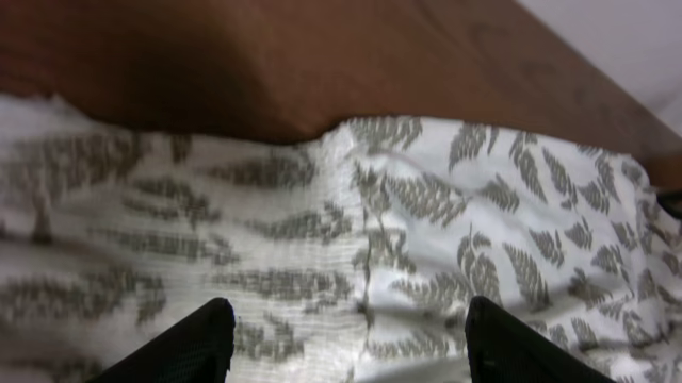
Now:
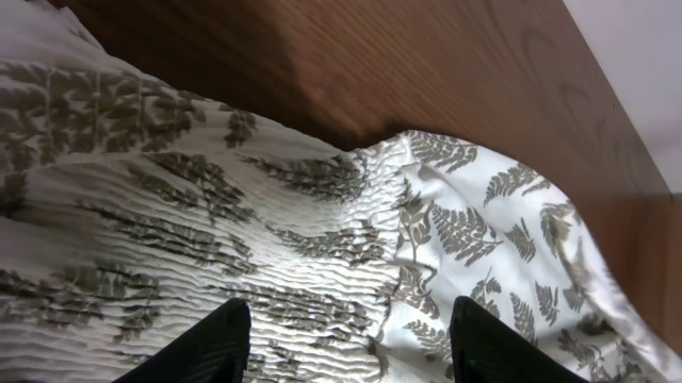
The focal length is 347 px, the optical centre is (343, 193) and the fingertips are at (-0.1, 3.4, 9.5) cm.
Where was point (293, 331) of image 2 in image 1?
[283, 301]
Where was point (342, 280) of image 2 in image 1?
[319, 254]
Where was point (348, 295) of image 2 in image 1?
[328, 266]
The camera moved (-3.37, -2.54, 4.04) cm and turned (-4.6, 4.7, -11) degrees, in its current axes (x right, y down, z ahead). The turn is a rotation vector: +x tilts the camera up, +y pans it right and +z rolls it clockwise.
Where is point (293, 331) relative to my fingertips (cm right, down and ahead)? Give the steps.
Same point in image 1: (283, 301)
Lens distortion: small
With the camera's turn undone = (283, 301) rotated by (4.6, -4.7, 11) degrees = (238, 257)
Parallax in y = 257 − 331 = -74 px
Pixels from centre = 257 − 193 = 64 px
Depth = (focal length × move down − pixels from centre × move ahead) / parallax = (347 × (-2.54) − 64 × 4.04) / (-74) = (-881.38 − 258.56) / (-74) = -1139.94 / (-74) = 15.4 cm
Right of the camera = (x − centre x) × depth / focal length = (293 − 343) × 15.4 / 347 = -2.2 cm
Down from the camera = (y − centre y) × depth / focal length = (331 − 193) × 15.4 / 347 = 6.1 cm
From the fingertips = (right, down, depth) − fingertips = (-2.2, 6.1, 15.4) − (-0.1, 3.4, 9.5) = (-2.1, 2.7, 5.9) cm
Is that point where the fingertips would close? no
